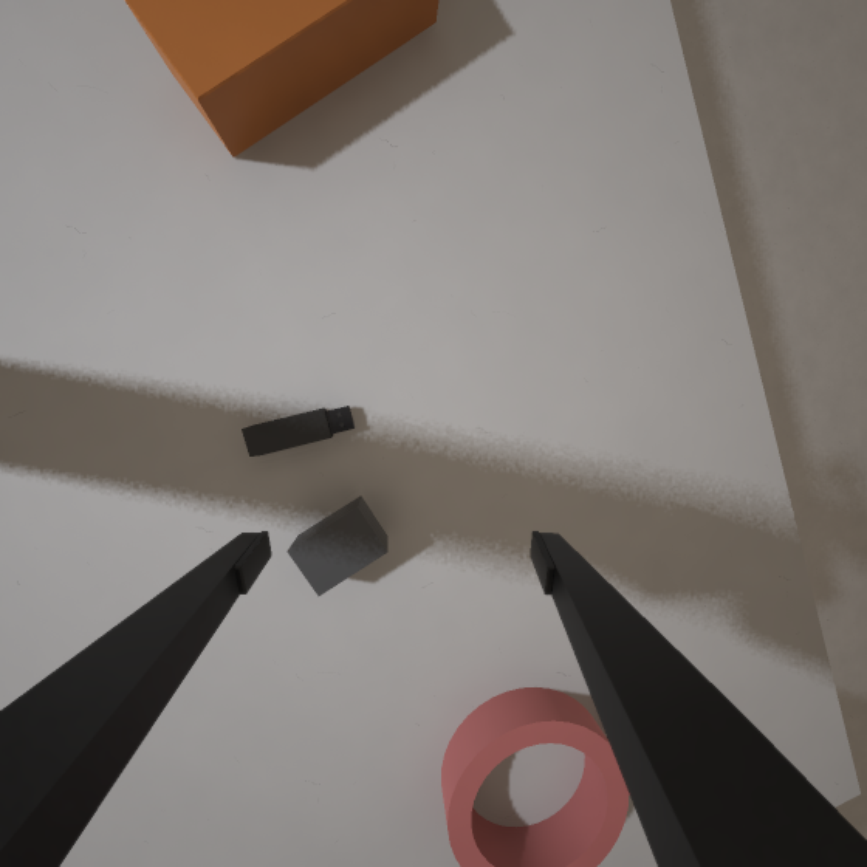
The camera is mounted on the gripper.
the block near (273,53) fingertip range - 19 cm
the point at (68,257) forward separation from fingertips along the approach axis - 10 cm
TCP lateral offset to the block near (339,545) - Left by 4 cm
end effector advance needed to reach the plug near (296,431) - 9 cm
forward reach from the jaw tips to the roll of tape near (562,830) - 5 cm
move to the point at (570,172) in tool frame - Right by 8 cm; up by 13 cm; forward by 15 cm
